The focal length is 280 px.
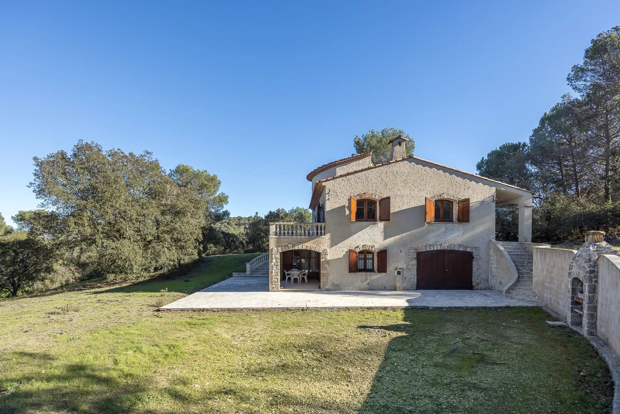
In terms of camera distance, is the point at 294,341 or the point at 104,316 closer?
the point at 294,341

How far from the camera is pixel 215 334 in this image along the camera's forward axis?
27.4 ft

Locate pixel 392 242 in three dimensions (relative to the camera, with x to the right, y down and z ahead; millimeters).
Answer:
(4371, 1872, 15070)

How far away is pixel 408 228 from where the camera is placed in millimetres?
15141

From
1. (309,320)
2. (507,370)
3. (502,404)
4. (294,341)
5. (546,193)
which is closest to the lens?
(502,404)

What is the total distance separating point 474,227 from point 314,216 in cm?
1102

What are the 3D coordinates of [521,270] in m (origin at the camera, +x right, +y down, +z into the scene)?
(10.22, 3.08, 13.66)

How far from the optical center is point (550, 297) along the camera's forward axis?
34.1 ft

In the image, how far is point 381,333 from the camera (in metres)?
8.34

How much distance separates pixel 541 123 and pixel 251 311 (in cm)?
2819

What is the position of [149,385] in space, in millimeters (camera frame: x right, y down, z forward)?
(-3032, 3371, 5359)

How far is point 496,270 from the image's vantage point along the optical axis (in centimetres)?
1450

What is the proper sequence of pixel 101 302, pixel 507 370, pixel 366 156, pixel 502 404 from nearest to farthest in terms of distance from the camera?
pixel 502 404 < pixel 507 370 < pixel 101 302 < pixel 366 156

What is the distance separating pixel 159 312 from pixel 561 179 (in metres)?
29.3

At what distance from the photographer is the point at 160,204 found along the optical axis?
2250cm

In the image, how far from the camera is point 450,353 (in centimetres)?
688

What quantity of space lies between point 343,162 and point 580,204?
15415 mm

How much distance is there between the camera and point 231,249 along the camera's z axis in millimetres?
37188

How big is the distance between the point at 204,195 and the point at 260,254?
1070cm

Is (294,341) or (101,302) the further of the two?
(101,302)

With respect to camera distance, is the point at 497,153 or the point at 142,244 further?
the point at 497,153

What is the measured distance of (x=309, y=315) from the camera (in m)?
10.5

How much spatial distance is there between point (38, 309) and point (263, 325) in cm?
1097
